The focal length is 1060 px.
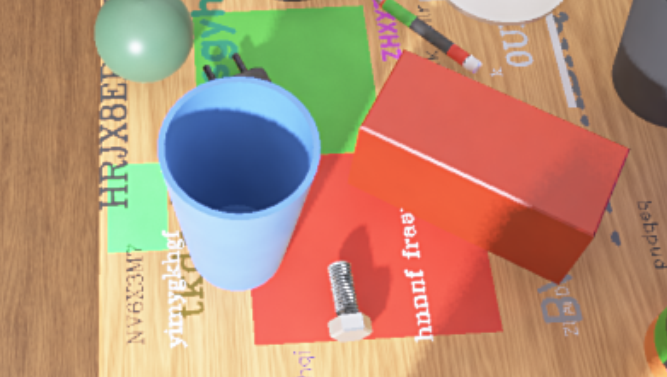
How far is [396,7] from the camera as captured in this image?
2.090ft

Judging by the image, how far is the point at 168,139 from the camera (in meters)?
0.472

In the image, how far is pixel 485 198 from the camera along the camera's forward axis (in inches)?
21.07

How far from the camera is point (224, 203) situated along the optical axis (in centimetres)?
57.1

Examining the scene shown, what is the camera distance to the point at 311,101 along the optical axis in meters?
0.613

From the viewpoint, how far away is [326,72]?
2.041ft

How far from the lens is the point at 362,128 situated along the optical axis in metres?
0.534

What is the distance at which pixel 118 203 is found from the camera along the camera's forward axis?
1.881ft

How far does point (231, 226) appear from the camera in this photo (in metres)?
0.459
